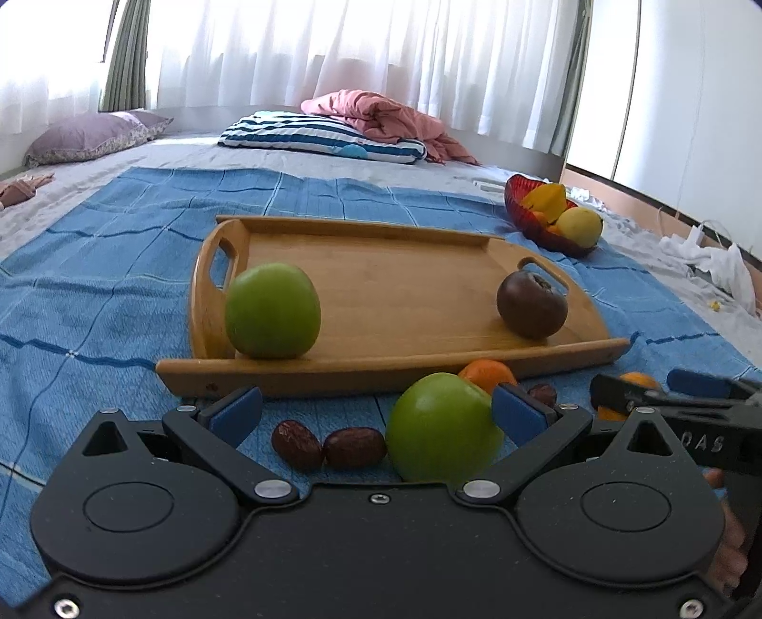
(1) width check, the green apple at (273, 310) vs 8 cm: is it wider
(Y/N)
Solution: N
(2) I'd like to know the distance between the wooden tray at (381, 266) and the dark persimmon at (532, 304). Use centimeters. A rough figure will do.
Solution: I get 16 cm.
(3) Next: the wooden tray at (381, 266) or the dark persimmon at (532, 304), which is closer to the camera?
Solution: Looks like the dark persimmon.
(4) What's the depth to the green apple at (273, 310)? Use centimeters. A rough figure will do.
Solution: It's 18 cm away.
